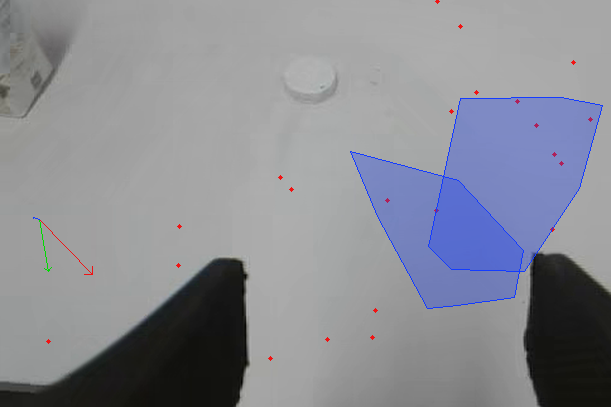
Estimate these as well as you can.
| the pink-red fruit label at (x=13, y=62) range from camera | 416 mm |
